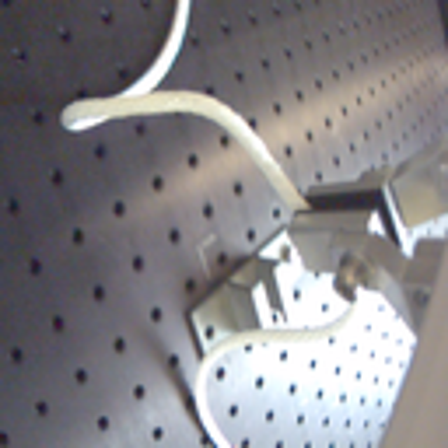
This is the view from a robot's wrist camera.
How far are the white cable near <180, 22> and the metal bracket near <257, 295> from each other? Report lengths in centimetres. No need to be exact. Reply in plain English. Roughly 12 centimeters.
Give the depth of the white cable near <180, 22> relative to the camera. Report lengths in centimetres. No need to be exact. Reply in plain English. That's 19 centimeters.
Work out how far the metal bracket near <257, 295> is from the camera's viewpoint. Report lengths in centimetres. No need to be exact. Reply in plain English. About 20 centimeters from the camera.
